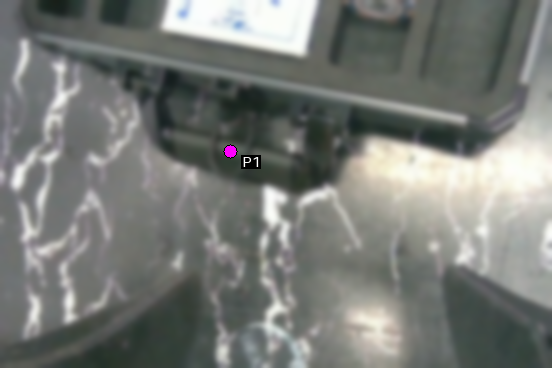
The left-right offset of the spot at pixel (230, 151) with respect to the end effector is 2.2 in left.
